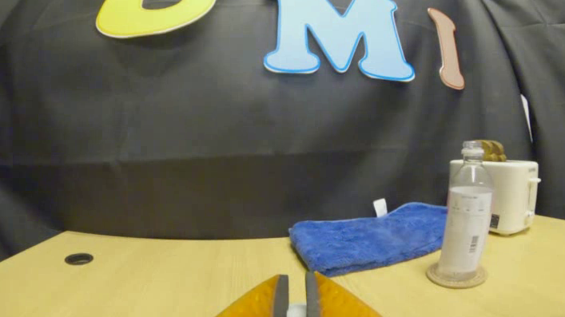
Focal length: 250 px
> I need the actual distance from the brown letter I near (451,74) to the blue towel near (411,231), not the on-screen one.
Approximately 51.9 centimeters.
